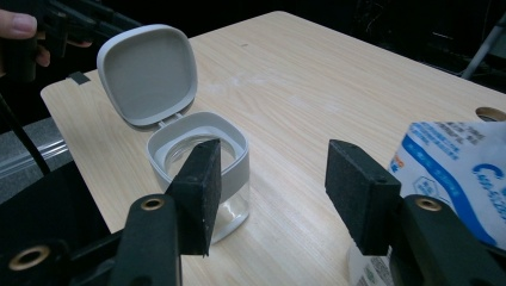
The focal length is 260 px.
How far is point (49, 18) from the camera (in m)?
0.221
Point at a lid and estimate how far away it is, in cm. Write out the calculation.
Pixel: (146, 68)
Edge pixels: (134, 28), (163, 118)
Apparent span = √((163 − 134)² + (118 − 28)²) = 95 px
Real span ≈ 7.5 cm
Distance from the camera = focal length × real span / apparent span = 260 × 7.5 / 95 = 20.5 cm
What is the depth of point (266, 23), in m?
0.649
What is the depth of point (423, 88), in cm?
44.8
